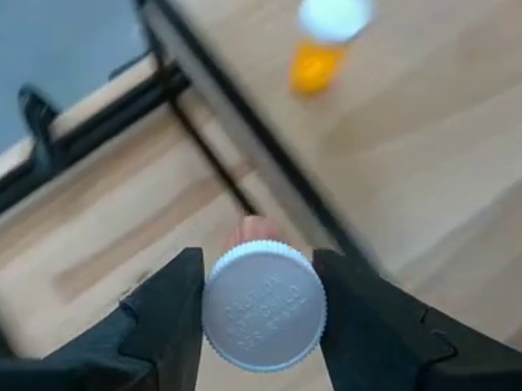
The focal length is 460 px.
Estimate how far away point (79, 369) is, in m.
0.036
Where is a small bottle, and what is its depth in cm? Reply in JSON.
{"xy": [263, 304], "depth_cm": 9.2}
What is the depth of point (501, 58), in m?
0.239
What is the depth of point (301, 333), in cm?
9.2
